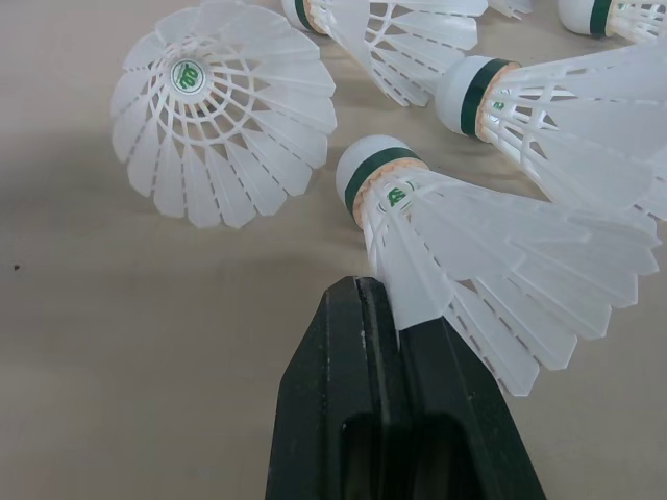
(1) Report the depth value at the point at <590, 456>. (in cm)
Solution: 10.0 cm
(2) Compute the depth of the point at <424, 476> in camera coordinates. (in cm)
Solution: 6.0 cm
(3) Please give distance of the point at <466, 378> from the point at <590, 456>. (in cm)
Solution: 6.7 cm
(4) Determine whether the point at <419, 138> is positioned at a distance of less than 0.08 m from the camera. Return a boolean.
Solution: false
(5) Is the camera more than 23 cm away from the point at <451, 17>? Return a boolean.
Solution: false
